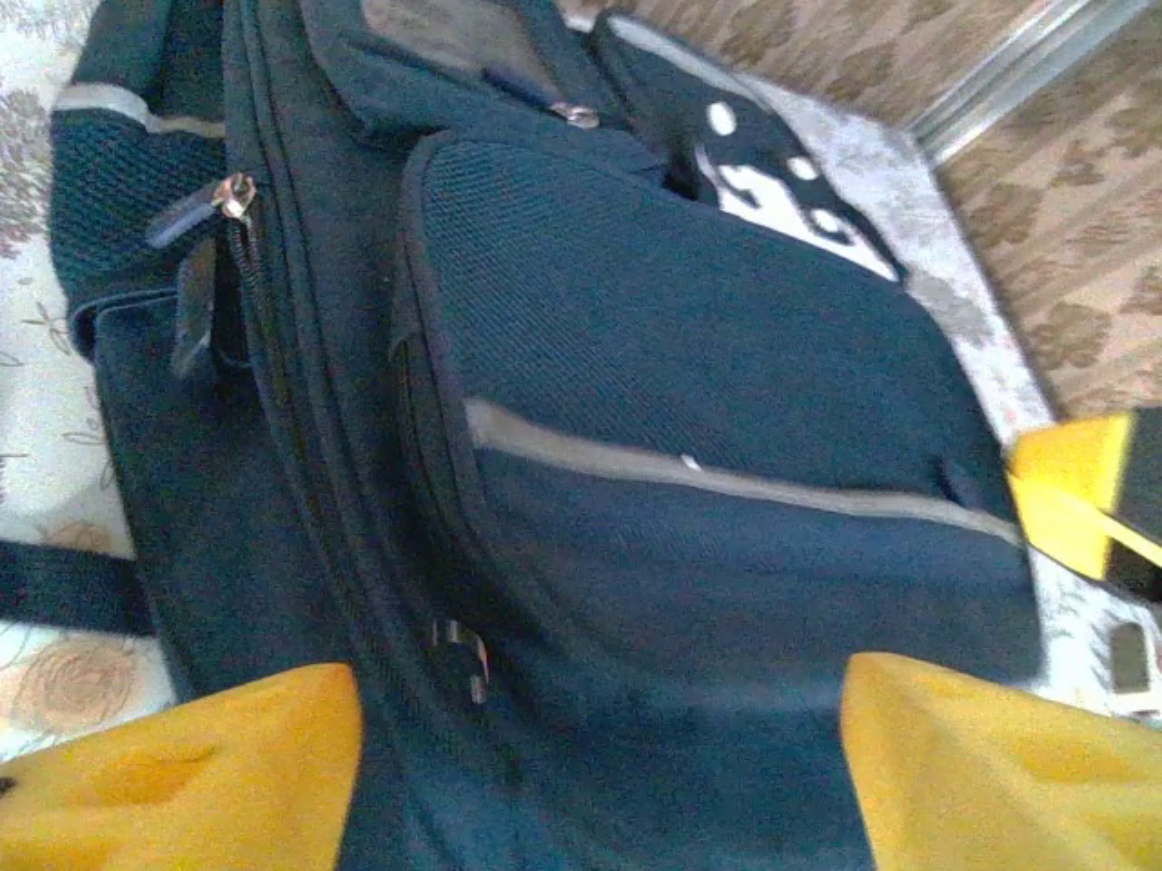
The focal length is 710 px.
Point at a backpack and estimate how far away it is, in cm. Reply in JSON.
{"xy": [365, 340], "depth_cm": 16.0}
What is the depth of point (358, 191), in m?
0.185
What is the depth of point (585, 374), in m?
0.168
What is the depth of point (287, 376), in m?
0.159
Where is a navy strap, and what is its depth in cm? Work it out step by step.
Position in the image: (49, 585)
Opposite edges: (72, 626), (81, 552)
Size in pixels = √((81 - 72)² + (626 - 552)²) = 75 px
Physical size ≈ 2.2 cm
Distance from the camera = focal length × physical size / size in pixels = 710 × 2.2 / 75 = 20.8 cm
